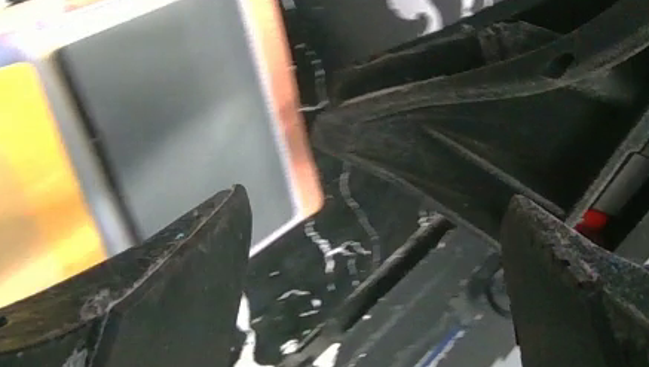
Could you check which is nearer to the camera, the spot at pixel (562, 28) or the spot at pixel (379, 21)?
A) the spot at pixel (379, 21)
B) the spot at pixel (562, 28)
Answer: B)
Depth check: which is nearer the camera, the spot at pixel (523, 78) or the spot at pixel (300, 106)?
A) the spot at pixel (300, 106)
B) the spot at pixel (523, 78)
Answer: B)
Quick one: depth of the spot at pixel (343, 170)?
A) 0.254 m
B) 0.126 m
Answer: A)
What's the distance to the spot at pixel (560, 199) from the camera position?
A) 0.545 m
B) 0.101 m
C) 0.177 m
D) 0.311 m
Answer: C)
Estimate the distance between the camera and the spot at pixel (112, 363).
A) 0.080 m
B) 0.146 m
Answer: A)
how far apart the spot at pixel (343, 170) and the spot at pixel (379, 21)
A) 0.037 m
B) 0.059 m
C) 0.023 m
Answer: B)
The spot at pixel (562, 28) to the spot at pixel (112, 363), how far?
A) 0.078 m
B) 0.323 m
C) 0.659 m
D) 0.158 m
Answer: D)
